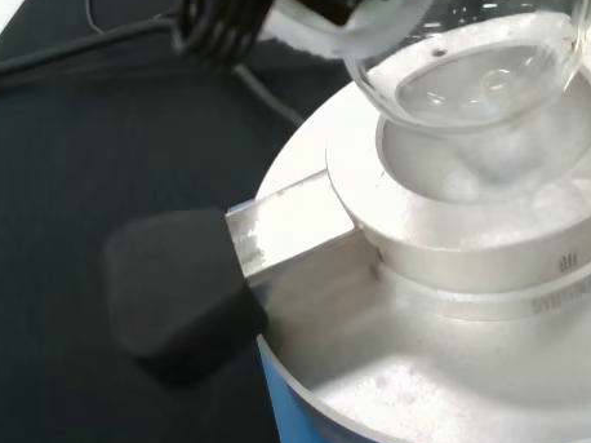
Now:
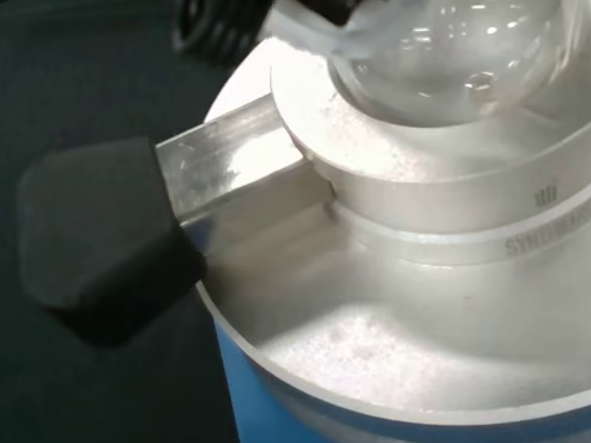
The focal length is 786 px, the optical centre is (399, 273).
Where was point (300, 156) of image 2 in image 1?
[352, 226]
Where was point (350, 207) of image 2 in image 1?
[394, 269]
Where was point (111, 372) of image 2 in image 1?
[161, 411]
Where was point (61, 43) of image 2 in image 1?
[111, 102]
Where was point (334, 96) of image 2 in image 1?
[383, 174]
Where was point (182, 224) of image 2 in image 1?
[250, 283]
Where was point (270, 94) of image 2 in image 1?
[325, 170]
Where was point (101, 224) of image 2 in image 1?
[180, 283]
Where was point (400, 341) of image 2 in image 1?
[439, 388]
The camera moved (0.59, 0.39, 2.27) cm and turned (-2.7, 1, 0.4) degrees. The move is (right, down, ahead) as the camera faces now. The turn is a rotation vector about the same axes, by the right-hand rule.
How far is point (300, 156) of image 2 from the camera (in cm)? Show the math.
Same point in image 1: (352, 226)
Lens distortion: small
With the camera's turn undone = (352, 226) rotated by (2.7, -1, -0.4) degrees = (338, 189)
Shift in x = 338 − 300 = 38 px
Pixels from centre = 338 − 399 = -61 px
Depth = (focal length × move right − pixels from centre × move ahead) / shift = (786 × 0.59 − (-61) × 2.27) / 38 = (463.74 − (-138.47)) / 38 = 602.21 / 38 = 15.8 cm
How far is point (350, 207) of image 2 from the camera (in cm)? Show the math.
Same point in image 1: (394, 269)
Lens distortion: small
With the camera's turn undone = (394, 269) rotated by (2.7, -1, -0.4) degrees = (380, 232)
Shift in x = 380 − 350 = 30 px
Pixels from centre = 380 − 399 = -19 px
Depth = (focal length × move right − pixels from centre × move ahead) / shift = (786 × 0.59 − (-19) × 2.27) / 30 = (463.74 − (-43.13)) / 30 = 506.87 / 30 = 16.9 cm
